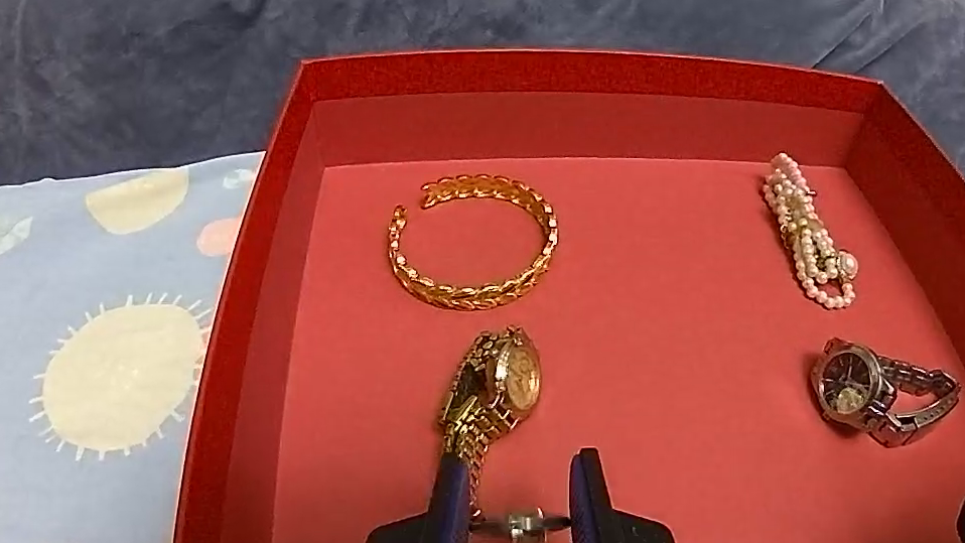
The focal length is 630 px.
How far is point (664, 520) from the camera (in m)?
0.157
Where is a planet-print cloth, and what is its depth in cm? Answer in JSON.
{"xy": [42, 340], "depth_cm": 17.3}
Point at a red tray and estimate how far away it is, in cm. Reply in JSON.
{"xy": [674, 330], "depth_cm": 19.7}
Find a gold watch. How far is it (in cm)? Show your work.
Location: (501, 376)
Edges: (449, 390), (513, 428)
Size in the image = √((513 − 449)² + (428 − 390)²) = 74 px
Physical size ≈ 2.0 cm
Distance from the camera = focal length × physical size / size in the image = 630 × 2.0 / 74 = 17.0 cm
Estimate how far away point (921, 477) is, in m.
0.165
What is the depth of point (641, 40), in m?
0.589
